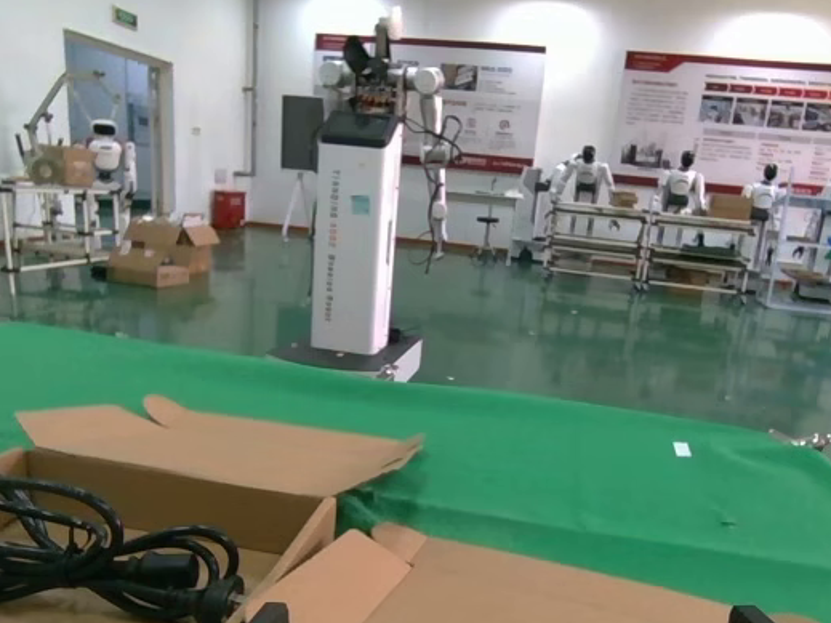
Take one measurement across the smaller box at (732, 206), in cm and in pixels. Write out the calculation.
True size ≈ 34.3 cm
Edges: (710, 204), (750, 209)
Size in the image = √((750 - 710)² + (209 - 204)²) = 40 px
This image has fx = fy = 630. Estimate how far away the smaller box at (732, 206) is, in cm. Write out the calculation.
Depth = focal length · true size / size in the image = 630 · 34.3 / 40 = 540.2 cm
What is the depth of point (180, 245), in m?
5.023
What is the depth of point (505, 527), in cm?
51.8
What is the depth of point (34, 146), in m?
4.779
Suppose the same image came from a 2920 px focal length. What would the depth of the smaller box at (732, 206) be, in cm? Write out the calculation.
Depth = focal length · true size / size in the image = 2920 · 34.3 / 40 = 2503.9 cm
